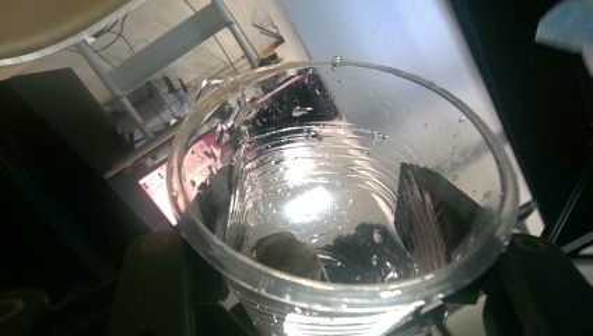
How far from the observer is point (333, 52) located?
156.4 centimetres

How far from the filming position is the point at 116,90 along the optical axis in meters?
1.630

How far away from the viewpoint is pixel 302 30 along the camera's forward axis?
5.089ft

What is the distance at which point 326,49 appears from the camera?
1.567 meters

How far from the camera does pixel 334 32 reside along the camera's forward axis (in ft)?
5.027

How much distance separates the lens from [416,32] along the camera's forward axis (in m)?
1.469

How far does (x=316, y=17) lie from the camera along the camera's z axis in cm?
152.0

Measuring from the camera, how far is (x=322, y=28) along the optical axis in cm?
153.5

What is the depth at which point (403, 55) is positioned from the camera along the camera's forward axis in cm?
150.7
